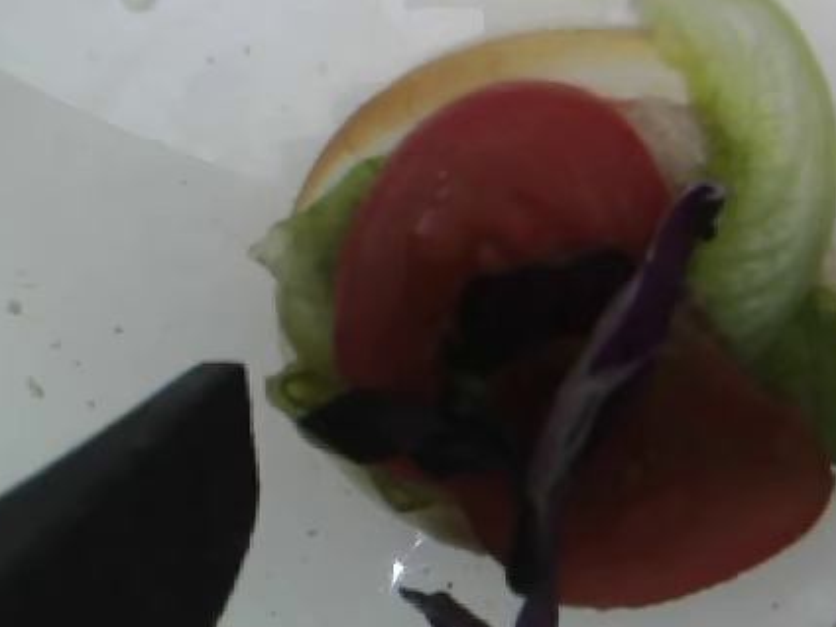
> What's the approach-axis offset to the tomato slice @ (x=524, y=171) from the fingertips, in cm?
Approximately 2.7 cm.
